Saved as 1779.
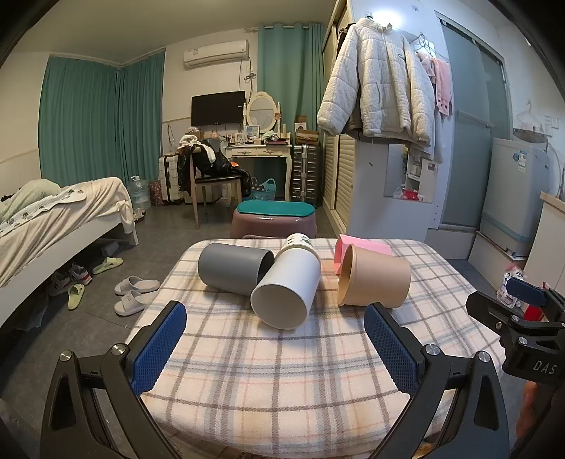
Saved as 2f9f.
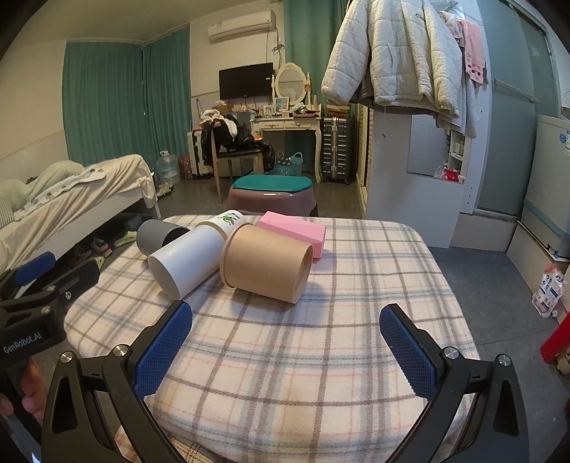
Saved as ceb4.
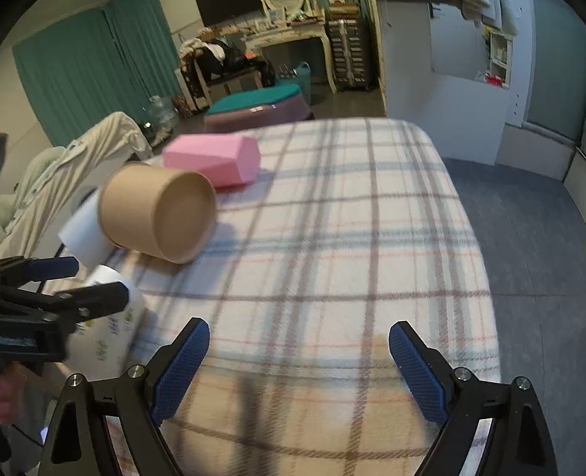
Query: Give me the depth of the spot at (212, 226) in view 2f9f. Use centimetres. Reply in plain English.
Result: Somewhere near 32 cm.
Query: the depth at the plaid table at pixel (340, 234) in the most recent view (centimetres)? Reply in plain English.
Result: Close to 18 cm.
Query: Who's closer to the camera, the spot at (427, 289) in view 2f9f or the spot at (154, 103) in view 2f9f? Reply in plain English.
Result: Pretty sure it's the spot at (427, 289) in view 2f9f.
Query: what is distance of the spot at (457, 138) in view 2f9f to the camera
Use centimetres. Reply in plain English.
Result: Depth: 211 cm.
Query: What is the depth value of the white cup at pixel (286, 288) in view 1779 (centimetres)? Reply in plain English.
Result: It's about 23 cm away.
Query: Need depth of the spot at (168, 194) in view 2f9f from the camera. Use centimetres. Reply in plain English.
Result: Roughly 237 cm from the viewpoint.
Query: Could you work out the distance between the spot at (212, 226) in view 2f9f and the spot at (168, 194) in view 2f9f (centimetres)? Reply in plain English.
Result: That's roughly 244 cm.
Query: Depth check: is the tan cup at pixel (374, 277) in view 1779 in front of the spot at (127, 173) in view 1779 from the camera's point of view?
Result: Yes.
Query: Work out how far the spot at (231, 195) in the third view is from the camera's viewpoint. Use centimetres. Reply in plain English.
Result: Around 24 cm.
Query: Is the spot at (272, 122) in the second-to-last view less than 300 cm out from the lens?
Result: Yes.
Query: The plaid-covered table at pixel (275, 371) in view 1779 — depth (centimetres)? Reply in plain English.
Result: Maybe 20 cm.
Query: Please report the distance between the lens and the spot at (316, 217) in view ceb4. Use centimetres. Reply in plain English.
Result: Somewhere near 20 cm.
